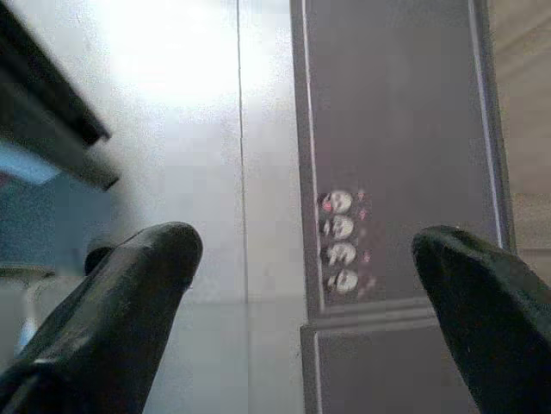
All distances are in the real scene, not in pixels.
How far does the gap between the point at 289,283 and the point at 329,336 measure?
0.128 m

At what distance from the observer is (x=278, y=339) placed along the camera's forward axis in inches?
25.46

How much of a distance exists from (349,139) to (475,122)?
309 millimetres

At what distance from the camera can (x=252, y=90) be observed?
68.0cm

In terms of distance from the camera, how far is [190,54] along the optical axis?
26.06 inches

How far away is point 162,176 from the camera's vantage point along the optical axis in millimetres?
633

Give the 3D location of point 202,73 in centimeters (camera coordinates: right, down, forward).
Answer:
(-13.9, -24.6, 66.4)

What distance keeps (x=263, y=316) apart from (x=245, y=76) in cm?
46.0

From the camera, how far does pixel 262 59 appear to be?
0.690 meters

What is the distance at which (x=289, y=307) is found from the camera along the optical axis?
65.6 cm

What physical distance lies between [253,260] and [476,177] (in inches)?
20.61

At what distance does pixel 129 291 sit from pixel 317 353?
25.93 inches

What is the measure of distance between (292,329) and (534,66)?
696 mm

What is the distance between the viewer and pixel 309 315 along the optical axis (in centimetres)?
66.1

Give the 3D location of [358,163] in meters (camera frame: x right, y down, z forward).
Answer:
(0.168, -0.080, 0.710)

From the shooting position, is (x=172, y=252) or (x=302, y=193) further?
(x=302, y=193)

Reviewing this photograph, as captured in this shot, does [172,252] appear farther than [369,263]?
No

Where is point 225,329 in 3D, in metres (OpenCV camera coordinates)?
(-0.090, 0.228, 0.631)

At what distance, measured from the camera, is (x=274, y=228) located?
66.4cm

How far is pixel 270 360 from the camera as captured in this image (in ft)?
2.103
